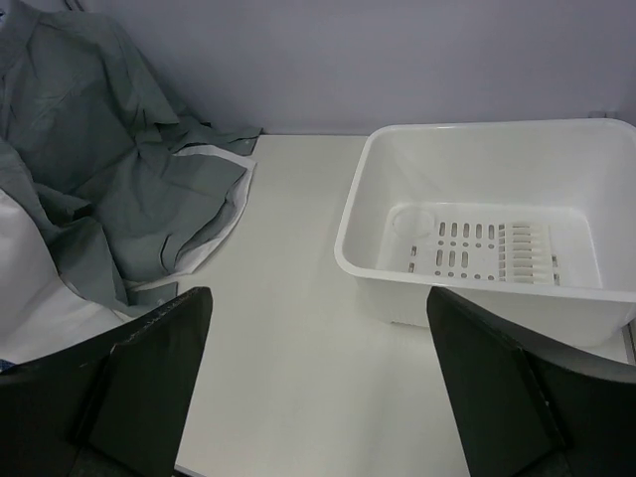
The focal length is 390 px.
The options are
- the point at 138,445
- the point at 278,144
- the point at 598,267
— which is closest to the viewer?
the point at 138,445

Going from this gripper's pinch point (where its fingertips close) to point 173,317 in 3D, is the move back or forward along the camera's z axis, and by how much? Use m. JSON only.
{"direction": "back", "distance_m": 0.036}

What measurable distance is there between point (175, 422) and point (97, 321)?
677mm

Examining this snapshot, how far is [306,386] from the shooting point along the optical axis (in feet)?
1.769

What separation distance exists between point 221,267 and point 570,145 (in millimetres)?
586

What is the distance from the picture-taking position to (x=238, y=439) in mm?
513

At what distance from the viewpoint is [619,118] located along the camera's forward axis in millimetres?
705

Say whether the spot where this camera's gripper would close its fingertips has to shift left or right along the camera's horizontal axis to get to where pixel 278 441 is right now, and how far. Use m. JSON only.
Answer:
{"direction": "left", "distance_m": 0.054}

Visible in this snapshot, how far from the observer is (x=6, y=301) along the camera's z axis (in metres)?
0.609

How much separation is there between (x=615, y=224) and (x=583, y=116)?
13.41 inches

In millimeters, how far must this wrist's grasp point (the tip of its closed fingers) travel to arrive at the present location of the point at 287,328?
470

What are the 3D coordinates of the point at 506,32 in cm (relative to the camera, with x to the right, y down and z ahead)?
(31.1, -35.5, 64.9)

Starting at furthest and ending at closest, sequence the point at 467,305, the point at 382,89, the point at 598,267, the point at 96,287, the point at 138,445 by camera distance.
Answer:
the point at 382,89 → the point at 96,287 → the point at 598,267 → the point at 467,305 → the point at 138,445

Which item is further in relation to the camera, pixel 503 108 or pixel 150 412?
pixel 503 108

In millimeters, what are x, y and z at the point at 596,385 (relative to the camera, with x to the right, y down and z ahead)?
(42, 22, 59)

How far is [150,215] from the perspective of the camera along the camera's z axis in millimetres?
797

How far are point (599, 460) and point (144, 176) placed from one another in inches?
36.84

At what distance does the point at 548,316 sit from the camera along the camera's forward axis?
418 millimetres

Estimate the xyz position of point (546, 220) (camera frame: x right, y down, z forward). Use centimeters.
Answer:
(34.4, -3.5, 59.3)

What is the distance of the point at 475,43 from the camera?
0.678 m

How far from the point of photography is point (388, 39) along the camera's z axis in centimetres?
71.8

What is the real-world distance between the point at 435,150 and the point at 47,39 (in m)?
0.665

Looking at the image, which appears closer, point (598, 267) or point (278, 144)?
point (598, 267)

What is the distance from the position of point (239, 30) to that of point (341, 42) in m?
0.215

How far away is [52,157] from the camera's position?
676mm

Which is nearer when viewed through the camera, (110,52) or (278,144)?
(110,52)

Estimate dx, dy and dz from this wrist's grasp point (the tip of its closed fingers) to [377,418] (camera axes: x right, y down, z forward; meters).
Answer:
(0.072, 0.204, 0.343)
